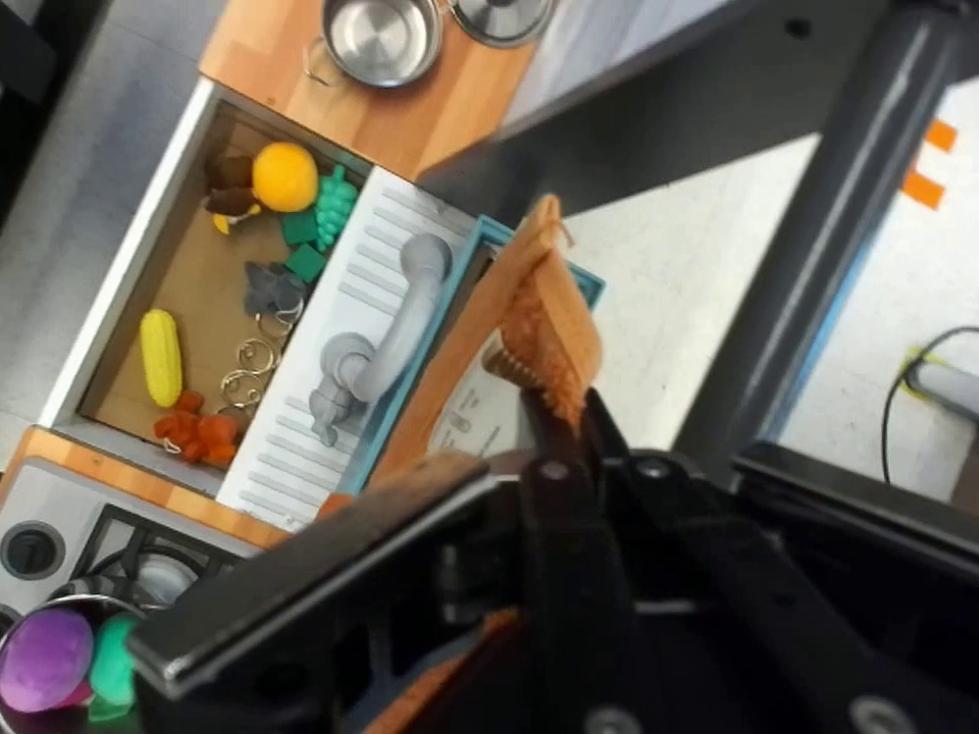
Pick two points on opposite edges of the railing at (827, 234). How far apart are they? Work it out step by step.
True size: about 2.0 cm
Endpoints: (784, 213), (861, 250)
Size in the image = sqrt((861 - 784)^2 + (250 - 213)^2) = 85 px
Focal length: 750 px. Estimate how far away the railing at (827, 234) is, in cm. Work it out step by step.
Depth = focal length * true size / size in the image = 750 * 2.0 / 85 = 17.6 cm
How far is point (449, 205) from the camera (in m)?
0.627
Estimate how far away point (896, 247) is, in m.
1.476
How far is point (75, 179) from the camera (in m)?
1.135
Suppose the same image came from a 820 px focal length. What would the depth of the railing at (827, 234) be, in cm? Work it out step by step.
Depth = focal length * true size / size in the image = 820 * 2.0 / 85 = 19.3 cm
